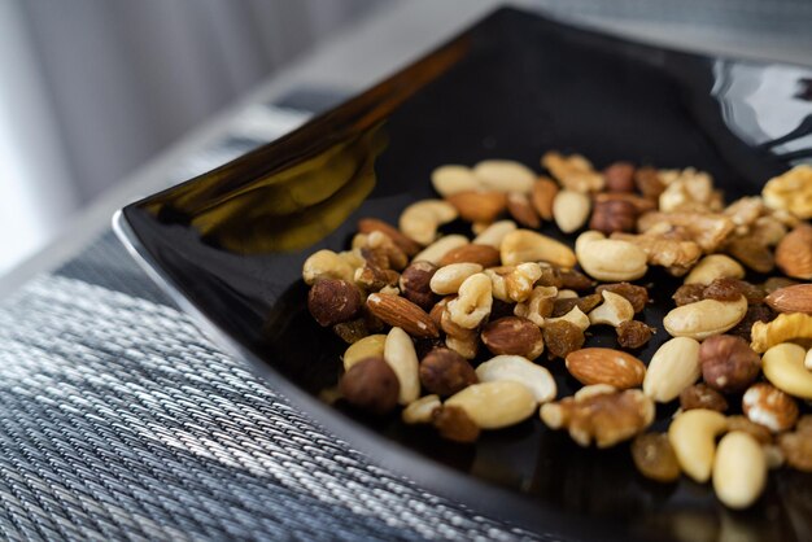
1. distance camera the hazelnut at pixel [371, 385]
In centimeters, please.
It's about 32.2 centimeters away.
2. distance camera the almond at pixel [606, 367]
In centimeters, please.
It's about 34.4 centimeters away.
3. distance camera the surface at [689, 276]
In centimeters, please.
It's about 39.1 centimeters away.
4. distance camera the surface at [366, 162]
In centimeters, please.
It's about 41.6 centimeters away.
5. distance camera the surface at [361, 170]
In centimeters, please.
It's about 41.3 centimeters away.
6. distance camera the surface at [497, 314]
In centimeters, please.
It's about 36.8 centimeters away.
